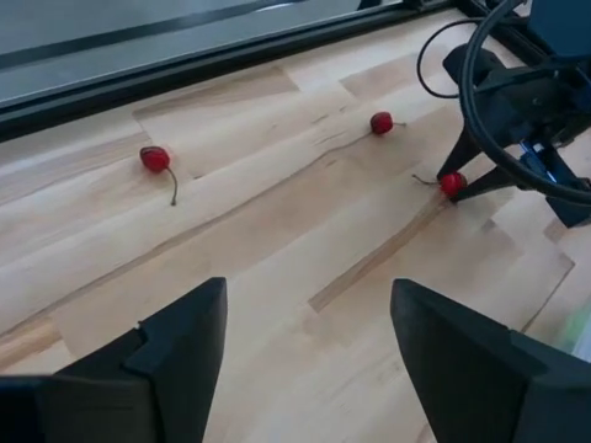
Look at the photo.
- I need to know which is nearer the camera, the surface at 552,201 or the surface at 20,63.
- The surface at 552,201.
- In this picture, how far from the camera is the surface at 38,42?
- 146.4 cm.
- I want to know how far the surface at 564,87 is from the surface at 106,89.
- 36.0 cm.
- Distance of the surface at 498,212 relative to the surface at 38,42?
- 172.1 cm.
